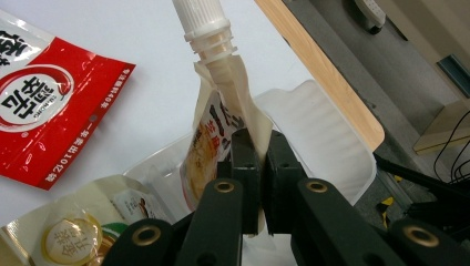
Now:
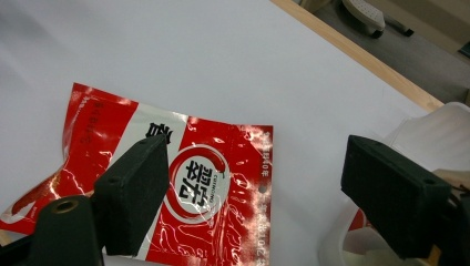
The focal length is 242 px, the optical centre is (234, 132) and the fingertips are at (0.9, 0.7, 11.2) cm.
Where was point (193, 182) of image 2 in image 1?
[25, 96]
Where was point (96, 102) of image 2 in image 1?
out of view
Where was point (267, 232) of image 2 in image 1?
[75, 154]
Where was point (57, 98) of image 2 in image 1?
out of view
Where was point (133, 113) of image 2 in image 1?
out of view
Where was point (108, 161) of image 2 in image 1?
out of view
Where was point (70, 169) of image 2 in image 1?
out of view
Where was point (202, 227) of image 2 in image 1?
[12, 136]
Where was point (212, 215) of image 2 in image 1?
[30, 128]
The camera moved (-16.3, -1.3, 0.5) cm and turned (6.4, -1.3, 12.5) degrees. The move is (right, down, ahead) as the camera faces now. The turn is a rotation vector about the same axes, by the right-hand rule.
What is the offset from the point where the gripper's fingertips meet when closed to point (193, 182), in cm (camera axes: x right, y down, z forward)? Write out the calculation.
In image 1: (25, 96)
Lens distortion: small
Corrected for the turn = (25, 96) rotated by (-6.4, 1.3, -12.5) degrees = (34, 168)
Disparity in x = 34 - 193 = -159 px
Pixels from centre = 34 - 234 = -200 px
Depth = (focal length · move right - pixels from centre · move ahead) / disparity = (242 · (-16.3) - (-200) · 0.5) / (-159) = (-3944.6 - (-100)) / (-159) = -3844.6 / (-159) = 24.2 cm
Right of the camera = (x - centre x) · depth / focal length = (193 - 234) · 24.2 / 242 = -4.1 cm
Down from the camera = (y - centre y) · depth / focal length = (182 - 132) · 24.2 / 242 = 5.0 cm
Offset = (right, down, depth) - fingertips = (-4.1, 5.0, 24.2) - (0.9, 0.7, 11.2) = (-5.0, 4.3, 13.0) cm
Between the fingers? no
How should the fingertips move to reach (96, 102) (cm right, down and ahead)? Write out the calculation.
In image 1: out of view, so can't triangulate
Estimated depth ≈ 25.1 cm
Right of the camera = (x - centre x) · depth / focal length = (96 - 234) · 25.1 / 242 = -14.3 cm
Down from the camera = (y - centre y) · depth / focal length = (102 - 132) · 25.1 / 242 = -3.1 cm
Offset = (right, down, depth) - fingertips = (-14.3, -3.1, 25.1) - (0.9, 0.7, 11.2) = (-15.2, -3.8, 13.9) cm
Between the fingers? no
